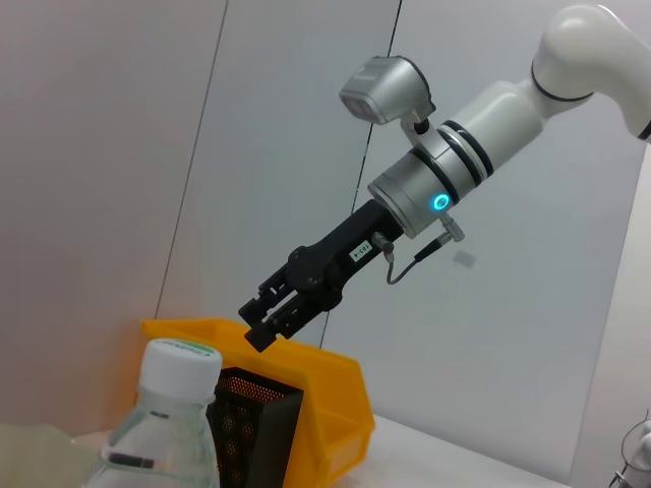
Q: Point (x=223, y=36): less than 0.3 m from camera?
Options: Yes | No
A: No
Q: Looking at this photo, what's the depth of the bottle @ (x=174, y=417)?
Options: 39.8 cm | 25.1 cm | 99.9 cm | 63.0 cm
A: 25.1 cm
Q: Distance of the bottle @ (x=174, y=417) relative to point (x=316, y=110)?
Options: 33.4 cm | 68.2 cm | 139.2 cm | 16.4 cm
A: 68.2 cm
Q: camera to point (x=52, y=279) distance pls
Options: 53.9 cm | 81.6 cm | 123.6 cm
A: 53.9 cm
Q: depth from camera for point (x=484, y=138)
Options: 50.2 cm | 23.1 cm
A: 50.2 cm
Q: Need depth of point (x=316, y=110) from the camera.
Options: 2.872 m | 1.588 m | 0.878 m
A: 0.878 m
